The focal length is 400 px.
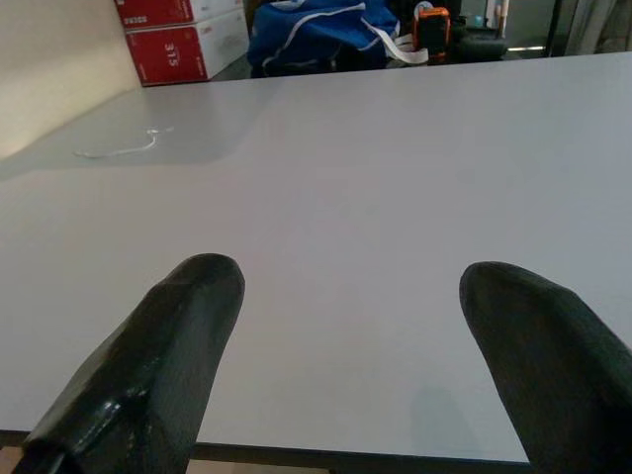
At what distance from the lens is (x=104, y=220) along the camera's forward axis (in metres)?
0.361

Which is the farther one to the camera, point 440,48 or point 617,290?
point 440,48

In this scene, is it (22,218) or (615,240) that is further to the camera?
(22,218)

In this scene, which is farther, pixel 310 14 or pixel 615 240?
pixel 310 14

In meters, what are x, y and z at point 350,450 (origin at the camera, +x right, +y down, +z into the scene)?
(0.014, 0.089, 0.167)

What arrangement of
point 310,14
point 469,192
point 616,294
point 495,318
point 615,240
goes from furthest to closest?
point 310,14
point 469,192
point 615,240
point 616,294
point 495,318

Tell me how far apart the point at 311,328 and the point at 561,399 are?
165mm

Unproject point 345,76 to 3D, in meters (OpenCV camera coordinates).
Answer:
(0.054, -0.294, 0.738)

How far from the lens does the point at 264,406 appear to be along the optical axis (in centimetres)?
18.7

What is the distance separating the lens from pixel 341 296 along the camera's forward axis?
243 millimetres

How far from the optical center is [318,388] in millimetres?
191

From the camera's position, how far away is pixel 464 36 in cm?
80.5

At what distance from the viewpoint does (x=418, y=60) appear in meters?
0.796

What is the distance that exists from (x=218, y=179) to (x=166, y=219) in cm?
7.7

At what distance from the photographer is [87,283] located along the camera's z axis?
283 millimetres

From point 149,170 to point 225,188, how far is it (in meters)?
0.118

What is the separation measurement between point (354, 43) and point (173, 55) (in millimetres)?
371

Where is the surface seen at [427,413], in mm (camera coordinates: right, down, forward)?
(49, 77, 175)

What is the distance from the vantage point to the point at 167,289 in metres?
0.077

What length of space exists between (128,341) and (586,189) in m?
0.360

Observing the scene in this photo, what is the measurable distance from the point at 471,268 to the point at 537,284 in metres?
0.023

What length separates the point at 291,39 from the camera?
810mm

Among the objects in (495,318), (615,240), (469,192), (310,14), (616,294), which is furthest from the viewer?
(310,14)
